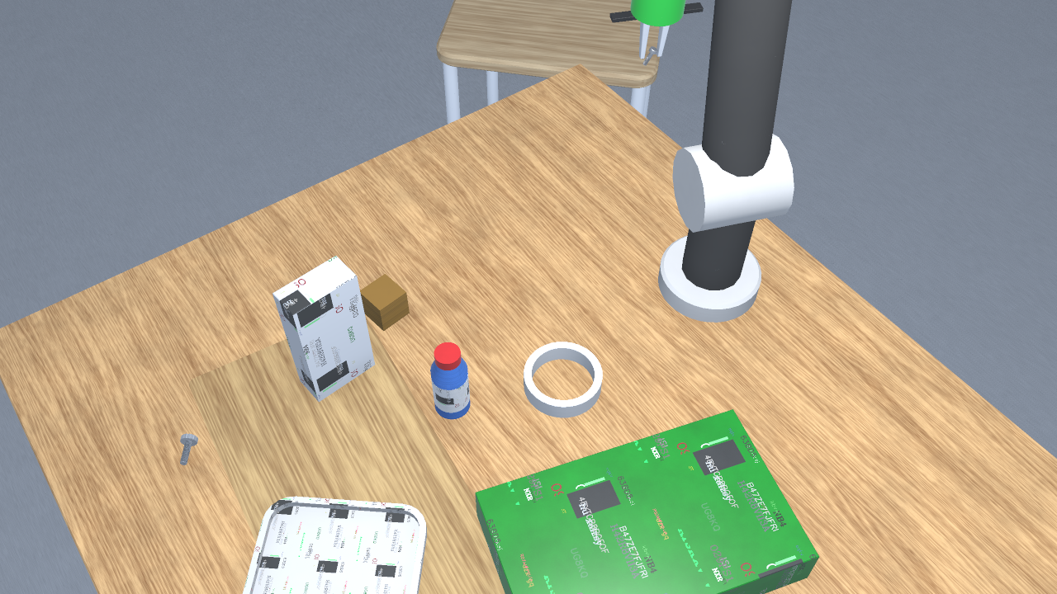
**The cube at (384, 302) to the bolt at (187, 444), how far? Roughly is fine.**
Around 28 centimeters.

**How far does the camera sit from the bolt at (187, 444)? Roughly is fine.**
Around 110 centimeters.

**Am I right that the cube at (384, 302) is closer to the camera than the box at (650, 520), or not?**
No.

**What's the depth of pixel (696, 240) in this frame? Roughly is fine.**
Around 118 centimeters.

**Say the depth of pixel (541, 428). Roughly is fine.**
Around 113 centimeters.

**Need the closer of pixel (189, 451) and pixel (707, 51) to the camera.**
Pixel (189, 451).

